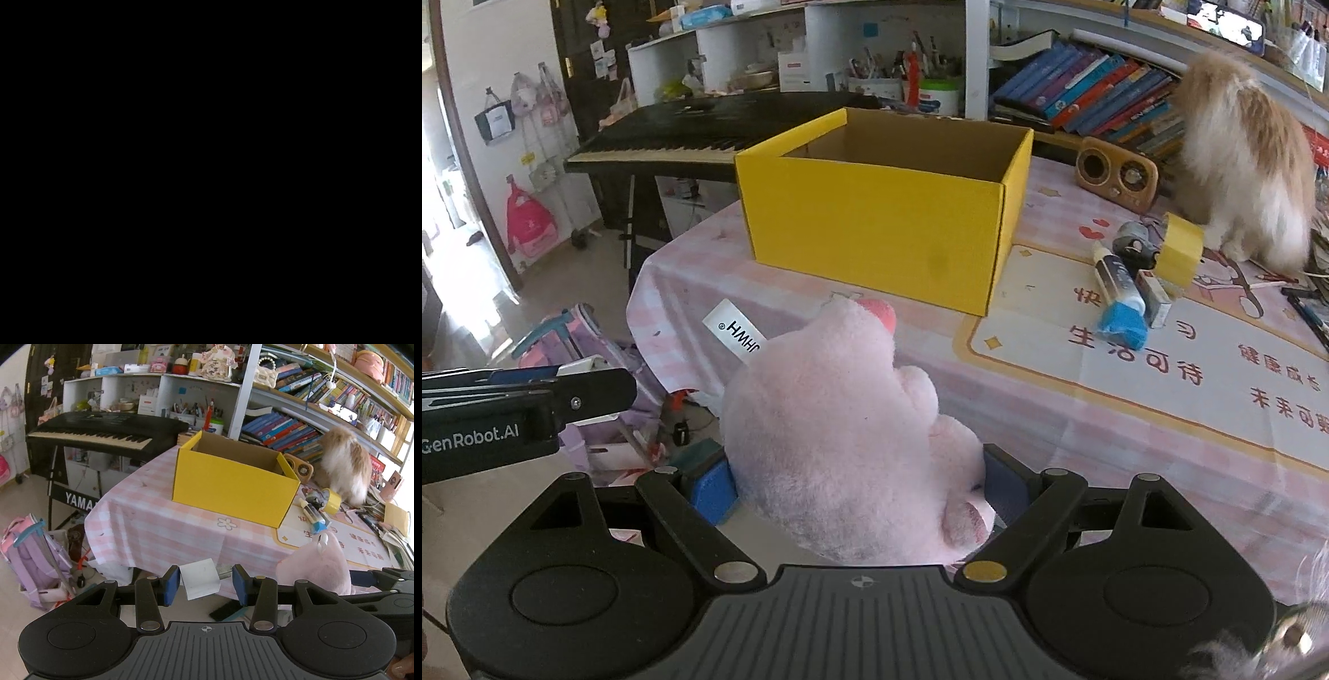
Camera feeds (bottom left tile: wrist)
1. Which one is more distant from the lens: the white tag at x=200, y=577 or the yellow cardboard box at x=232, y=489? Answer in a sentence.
When the white tag at x=200, y=577 and the yellow cardboard box at x=232, y=489 are compared by camera distance, the farther is the yellow cardboard box.
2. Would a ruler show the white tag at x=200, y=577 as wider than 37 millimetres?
No
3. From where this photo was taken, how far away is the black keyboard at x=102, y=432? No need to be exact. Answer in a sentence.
The black keyboard at x=102, y=432 appears at a camera distance of 27 inches.
